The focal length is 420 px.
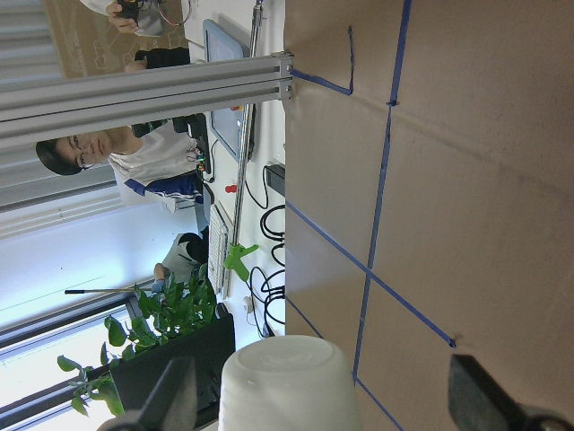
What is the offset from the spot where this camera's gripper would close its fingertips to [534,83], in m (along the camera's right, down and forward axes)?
(0.189, -0.166, 0.179)

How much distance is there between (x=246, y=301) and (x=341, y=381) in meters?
1.215

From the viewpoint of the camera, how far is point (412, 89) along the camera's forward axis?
0.451m

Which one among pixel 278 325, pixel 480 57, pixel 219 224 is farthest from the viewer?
pixel 219 224

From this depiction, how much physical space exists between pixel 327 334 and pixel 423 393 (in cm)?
23.6

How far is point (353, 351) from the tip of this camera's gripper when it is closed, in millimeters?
601

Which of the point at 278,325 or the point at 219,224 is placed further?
the point at 219,224

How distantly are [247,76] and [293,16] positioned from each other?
0.355 feet

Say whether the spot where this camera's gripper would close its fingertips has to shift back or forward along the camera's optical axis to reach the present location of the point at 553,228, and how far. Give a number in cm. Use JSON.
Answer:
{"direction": "forward", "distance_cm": 20.0}

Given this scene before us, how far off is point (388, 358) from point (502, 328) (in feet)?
0.771

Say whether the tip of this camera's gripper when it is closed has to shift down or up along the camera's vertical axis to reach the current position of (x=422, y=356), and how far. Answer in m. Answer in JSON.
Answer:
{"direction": "down", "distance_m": 0.132}

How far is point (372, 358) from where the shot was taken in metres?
0.679

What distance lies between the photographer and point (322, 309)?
780 mm

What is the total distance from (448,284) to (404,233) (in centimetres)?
8.1

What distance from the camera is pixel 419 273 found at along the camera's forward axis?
1.720ft

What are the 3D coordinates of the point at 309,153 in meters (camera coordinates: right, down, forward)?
(0.033, -0.099, 0.662)

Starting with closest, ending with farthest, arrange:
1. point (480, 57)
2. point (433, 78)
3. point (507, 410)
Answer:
point (507, 410), point (480, 57), point (433, 78)

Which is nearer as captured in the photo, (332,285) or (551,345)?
(551,345)

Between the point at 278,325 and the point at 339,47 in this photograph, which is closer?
the point at 339,47

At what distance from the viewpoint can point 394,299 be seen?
584 millimetres

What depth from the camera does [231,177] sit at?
119.6cm

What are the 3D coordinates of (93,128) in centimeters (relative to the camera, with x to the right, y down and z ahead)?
(-24.1, -10.7, 51.4)

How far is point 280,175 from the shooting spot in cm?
87.9

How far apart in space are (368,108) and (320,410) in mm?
421

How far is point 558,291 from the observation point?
373 millimetres

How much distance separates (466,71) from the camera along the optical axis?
38.9 cm

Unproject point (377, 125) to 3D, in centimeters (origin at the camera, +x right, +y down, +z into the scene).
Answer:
(10.8, -11.1, 51.3)
